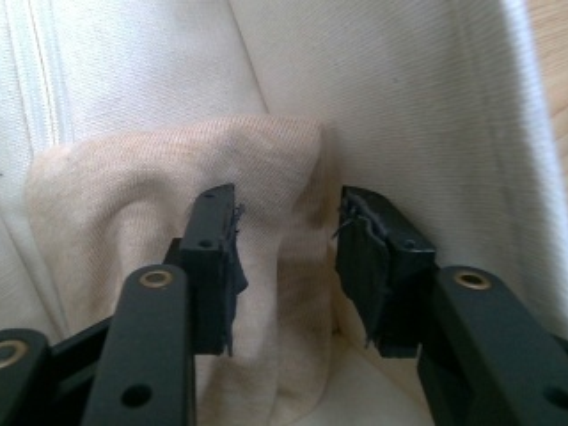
Checking: how far is pixel column 160, row 208 from my camera right now? Tell me briefly.
Pixel column 160, row 208 is at a depth of 10.9 centimeters.
Estimate the distance between the camera and pixel column 169, row 105. Answer in a sentence.
The distance from the camera to pixel column 169, row 105 is 12.7 centimeters.
what depth is pixel column 71, row 279 at
Answer in a sentence.
Measured from the camera, pixel column 71, row 279 is 11.3 centimeters away.
What's the distance from my viewpoint to pixel column 100, row 203? Answer in a sentence.
The range from the camera to pixel column 100, row 203 is 10.9 centimeters.
Find the distance between pixel column 89, row 167 and the camera. Answer in a sentence.
By my estimate, pixel column 89, row 167 is 11.1 centimeters from the camera.
Could you estimate how far pixel column 63, row 261 is from the camera? Answer in a sentence.
Seen from the camera, pixel column 63, row 261 lies at a depth of 11.2 centimeters.
Determine the distance from pixel column 160, row 208 to pixel column 71, row 279. Answer in a sentence.
distance from pixel column 160, row 208 to pixel column 71, row 279 is roughly 3.7 centimeters
